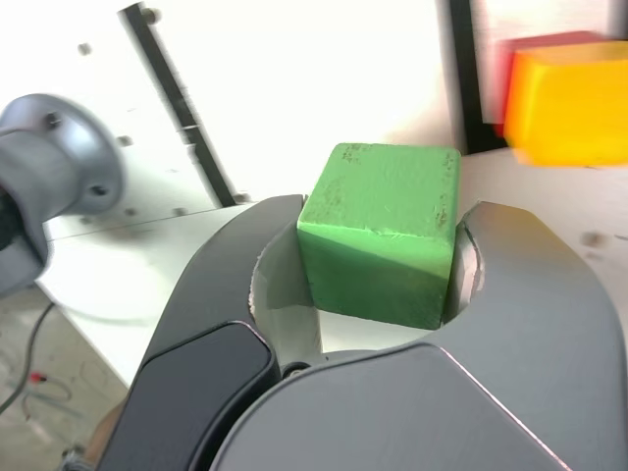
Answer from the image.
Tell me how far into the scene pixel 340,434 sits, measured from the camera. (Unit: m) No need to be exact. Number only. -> 0.05
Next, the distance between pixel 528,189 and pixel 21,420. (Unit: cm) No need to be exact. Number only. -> 368
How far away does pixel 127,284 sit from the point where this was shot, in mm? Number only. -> 406
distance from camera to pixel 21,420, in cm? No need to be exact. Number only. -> 279
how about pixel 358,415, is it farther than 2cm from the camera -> Yes.
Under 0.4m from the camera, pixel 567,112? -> Yes.
